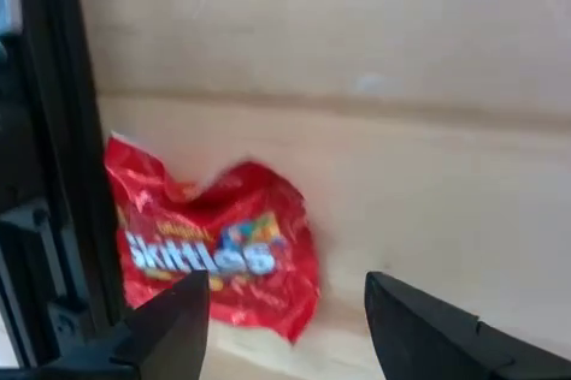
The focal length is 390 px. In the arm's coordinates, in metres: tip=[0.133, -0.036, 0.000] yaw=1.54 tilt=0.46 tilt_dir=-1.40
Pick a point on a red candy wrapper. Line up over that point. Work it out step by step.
Red candy wrapper: pixel (223, 226)
Going straight down, the gripper lands at: (300, 271)
Offset right in the picture ≈ -0.023 m
Offset up in the picture ≈ 0.013 m
Picture right, in the arm's axes = (cos(yaw), sin(yaw)) = (cos(1.54), sin(1.54)) = (0.031, 1.000)
Picture up, in the arm's axes = (-sin(yaw), cos(yaw)) = (-1.000, 0.031)
Move = offset right · picture right + offset up · picture up = -0.023 · (0.031, 1.000) + 0.013 · (-1.000, 0.031) = (-0.014, -0.023) m
New position = tip + move = (0.133, -0.036) + (-0.014, -0.023) = (0.119, -0.059) m
Distance to move = √((-0.014)² + (-0.023)²) = 0.027 m
Lined up before the move (within 0.02 m)? 0.027 ≥ 0.02, so no
